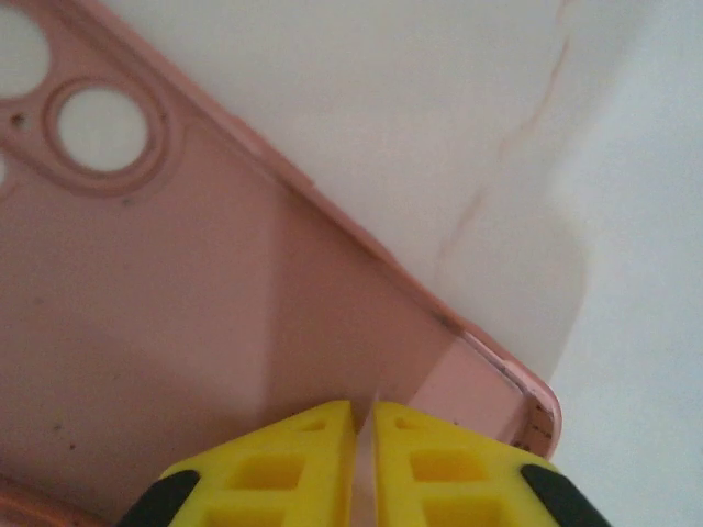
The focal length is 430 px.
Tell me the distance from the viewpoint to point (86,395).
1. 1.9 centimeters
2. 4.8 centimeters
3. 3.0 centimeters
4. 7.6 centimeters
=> 4.
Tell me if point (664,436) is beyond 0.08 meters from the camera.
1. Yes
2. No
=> 1.
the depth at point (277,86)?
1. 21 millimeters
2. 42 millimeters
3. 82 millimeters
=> 3.
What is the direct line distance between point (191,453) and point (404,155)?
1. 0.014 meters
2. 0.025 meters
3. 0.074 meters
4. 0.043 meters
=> 3.
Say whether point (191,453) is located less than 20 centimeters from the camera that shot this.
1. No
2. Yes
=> 2.
